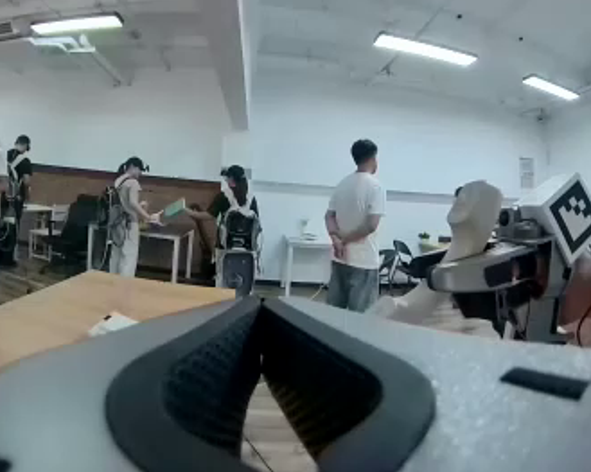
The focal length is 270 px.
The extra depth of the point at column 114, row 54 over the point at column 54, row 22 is 1.24m.
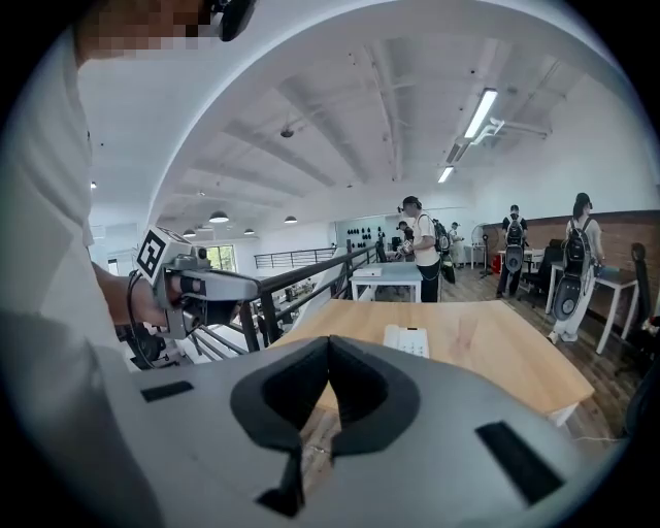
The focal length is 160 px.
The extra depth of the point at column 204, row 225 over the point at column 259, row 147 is 2.66m.
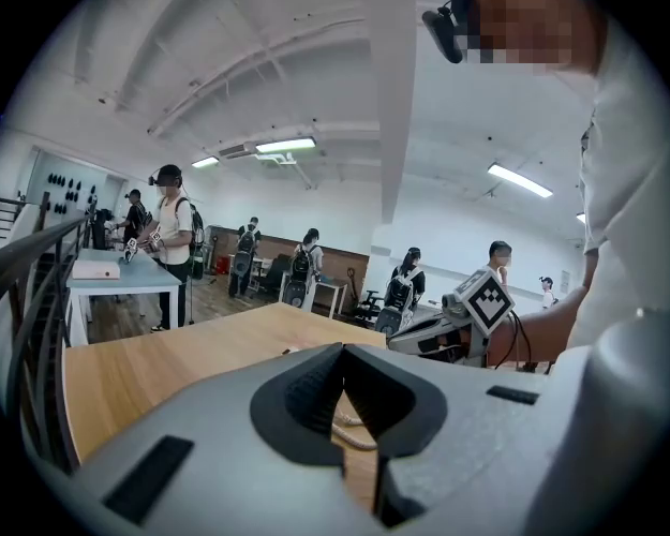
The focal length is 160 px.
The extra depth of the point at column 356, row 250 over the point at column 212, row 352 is 3.02m.
